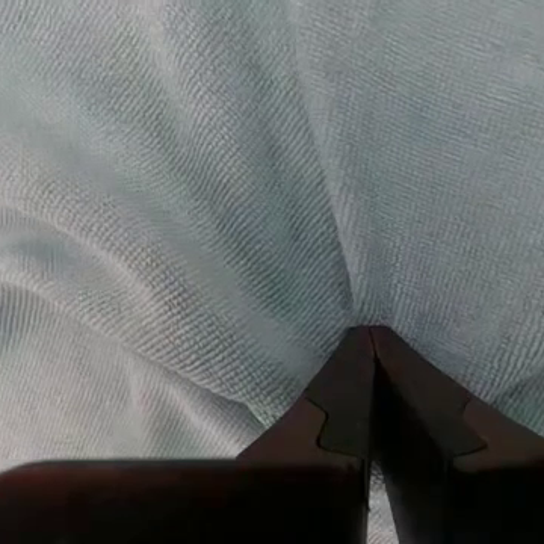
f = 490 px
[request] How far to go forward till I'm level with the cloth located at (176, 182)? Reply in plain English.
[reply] Looking down the gripper's axis, the fingertips are behind the cloth located at (176, 182) by 1 cm.
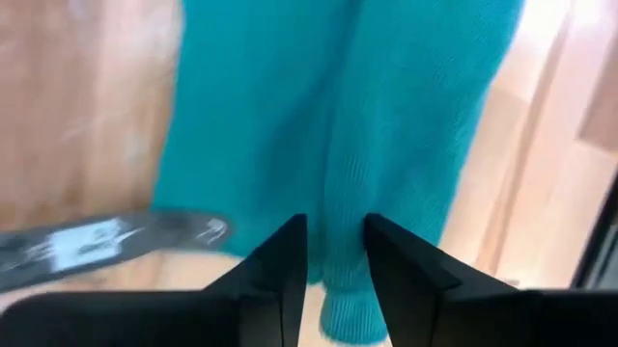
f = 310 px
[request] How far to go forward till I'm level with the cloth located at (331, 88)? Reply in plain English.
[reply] Looking down the gripper's axis, the fingertips are behind the cloth located at (331, 88) by 4 cm.
